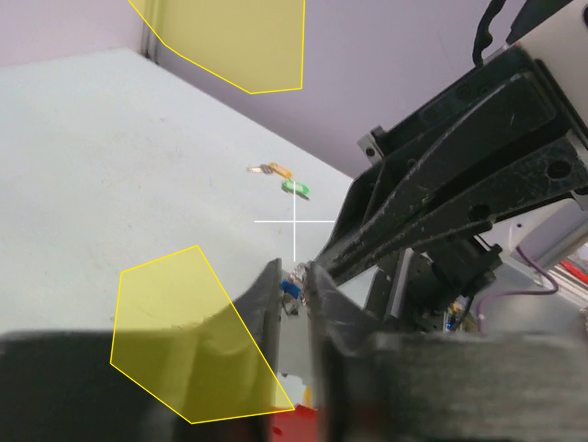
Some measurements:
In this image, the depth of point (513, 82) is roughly 14.2 centimetres.
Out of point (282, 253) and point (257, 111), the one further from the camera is point (257, 111).
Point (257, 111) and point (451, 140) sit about 75.2 centimetres from each other.
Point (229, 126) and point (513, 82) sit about 65.2 centimetres from each other.
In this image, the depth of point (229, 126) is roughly 73.6 centimetres.
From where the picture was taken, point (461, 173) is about 16.1 centimetres away.
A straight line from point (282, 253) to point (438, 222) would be 38.0 centimetres long.
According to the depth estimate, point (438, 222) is 16.6 centimetres from the camera.
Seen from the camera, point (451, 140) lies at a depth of 15.8 centimetres.
